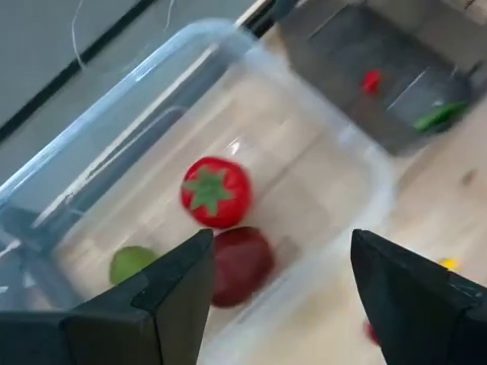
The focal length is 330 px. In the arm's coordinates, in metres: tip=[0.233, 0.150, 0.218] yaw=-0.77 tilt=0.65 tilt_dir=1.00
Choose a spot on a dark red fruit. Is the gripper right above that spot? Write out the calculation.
Dark red fruit: pixel (243, 266)
Spot straight below the gripper: (300, 270)
Gap right in the image ~ -0.046 m
Gap up in the image ~ 0.001 m
Image right, in the arm's axes = (cos(yaw), sin(yaw)) = (cos(-0.77), sin(-0.77)) = (0.718, -0.696)
Image up, in the arm's axes = (-sin(yaw), cos(yaw)) = (0.696, 0.718)
Move = gap right * image right + gap up * image up = -0.046 * (0.718, -0.696) + 0.001 * (0.696, 0.718) = (-0.032, 0.033) m
New position = tip + move = (0.233, 0.150) + (-0.032, 0.033) = (0.201, 0.183) m
Length of the move = sqrt((-0.032)**2 + 0.033**2) = 0.046 m
Lined up (within 0.02 m)? 0.046 >= 0.02, so no
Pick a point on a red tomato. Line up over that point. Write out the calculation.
Red tomato: pixel (216, 193)
Spot straight below the gripper: (300, 270)
Gap right in the image ~ -0.069 m
Gap up in the image ~ 0.064 m
Image right, in the arm's axes = (cos(yaw), sin(yaw)) = (cos(-0.77), sin(-0.77)) = (0.718, -0.696)
Image up, in the arm's axes = (-sin(yaw), cos(yaw)) = (0.696, 0.718)
Move = gap right * image right + gap up * image up = -0.069 * (0.718, -0.696) + 0.064 * (0.696, 0.718) = (-0.005, 0.094) m
New position = tip + move = (0.233, 0.150) + (-0.005, 0.094) = (0.228, 0.244) m
Length of the move = sqrt((-0.005)**2 + 0.094**2) = 0.094 m
Lined up to begin with (within 0.02 m)? 0.094 >= 0.02, so no
